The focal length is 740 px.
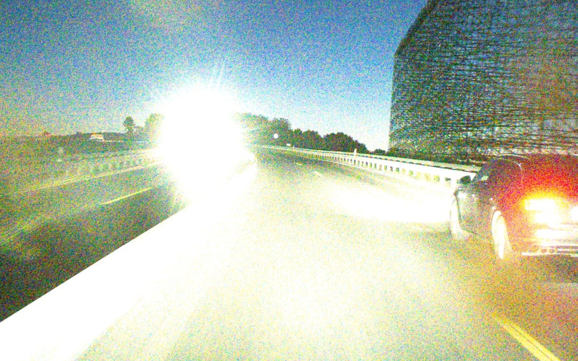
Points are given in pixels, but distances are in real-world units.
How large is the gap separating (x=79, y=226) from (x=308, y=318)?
26.3 feet

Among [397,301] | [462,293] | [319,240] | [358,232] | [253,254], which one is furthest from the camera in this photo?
[358,232]

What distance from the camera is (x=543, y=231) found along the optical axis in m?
8.23

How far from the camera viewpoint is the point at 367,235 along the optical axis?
496 inches

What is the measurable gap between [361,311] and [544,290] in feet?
7.99

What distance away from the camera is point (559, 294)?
25.8 ft

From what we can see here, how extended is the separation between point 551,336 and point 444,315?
101 cm

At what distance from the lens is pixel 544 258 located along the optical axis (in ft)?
27.3

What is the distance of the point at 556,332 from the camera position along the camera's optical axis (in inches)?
242

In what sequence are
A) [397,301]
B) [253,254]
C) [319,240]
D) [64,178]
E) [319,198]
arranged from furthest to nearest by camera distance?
[64,178]
[319,198]
[319,240]
[253,254]
[397,301]

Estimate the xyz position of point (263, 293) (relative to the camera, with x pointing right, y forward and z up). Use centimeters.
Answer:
(-26, 766, -110)

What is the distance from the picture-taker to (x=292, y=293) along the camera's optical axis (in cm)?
757

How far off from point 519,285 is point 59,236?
7523mm

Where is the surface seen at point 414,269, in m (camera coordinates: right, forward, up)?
(1.58, 9.36, -1.06)

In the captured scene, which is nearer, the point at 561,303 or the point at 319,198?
the point at 561,303

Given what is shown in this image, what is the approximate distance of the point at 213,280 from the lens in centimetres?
846

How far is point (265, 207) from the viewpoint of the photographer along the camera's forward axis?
17950mm

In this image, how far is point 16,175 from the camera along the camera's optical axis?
2309 centimetres

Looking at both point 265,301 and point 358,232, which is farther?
point 358,232

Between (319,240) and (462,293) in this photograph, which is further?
(319,240)

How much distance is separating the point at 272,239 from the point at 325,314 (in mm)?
5251

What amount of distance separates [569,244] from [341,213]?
8.62 meters

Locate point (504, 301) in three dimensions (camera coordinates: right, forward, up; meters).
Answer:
(2.16, 7.41, -1.16)
